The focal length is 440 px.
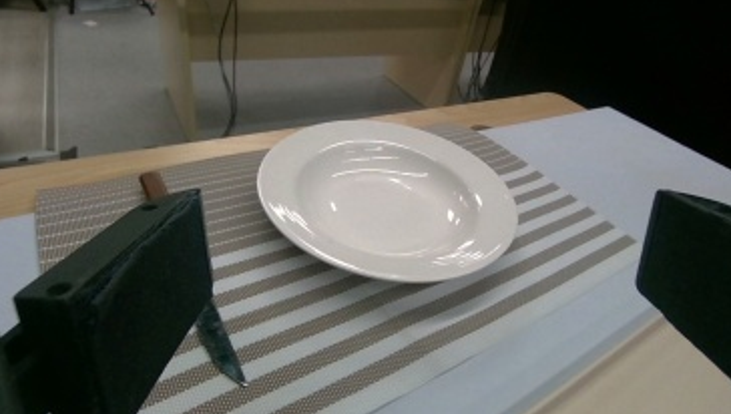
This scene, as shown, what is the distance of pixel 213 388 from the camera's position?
242mm

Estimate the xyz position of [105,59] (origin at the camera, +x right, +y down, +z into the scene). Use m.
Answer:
(-1.316, -0.749, 2.217)

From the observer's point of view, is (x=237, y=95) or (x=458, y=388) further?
(x=237, y=95)

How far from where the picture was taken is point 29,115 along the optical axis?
5.654 ft

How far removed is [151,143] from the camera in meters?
1.687

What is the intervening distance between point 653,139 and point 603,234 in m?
0.290

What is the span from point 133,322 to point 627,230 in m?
0.462

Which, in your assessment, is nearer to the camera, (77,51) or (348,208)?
(348,208)

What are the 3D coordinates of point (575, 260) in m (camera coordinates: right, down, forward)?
(0.182, 0.046, 0.373)

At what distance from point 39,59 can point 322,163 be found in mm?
2403

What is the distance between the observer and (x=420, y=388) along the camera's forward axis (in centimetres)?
26.1

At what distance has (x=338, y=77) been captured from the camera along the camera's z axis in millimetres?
2406

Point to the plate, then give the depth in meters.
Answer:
[388,197], 0.391 meters

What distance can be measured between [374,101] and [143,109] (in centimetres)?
106.5

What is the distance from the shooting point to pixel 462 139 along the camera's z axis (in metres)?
0.519

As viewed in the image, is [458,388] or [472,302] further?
[472,302]

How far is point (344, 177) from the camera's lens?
401 millimetres

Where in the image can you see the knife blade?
(221, 342)

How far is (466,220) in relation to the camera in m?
0.363
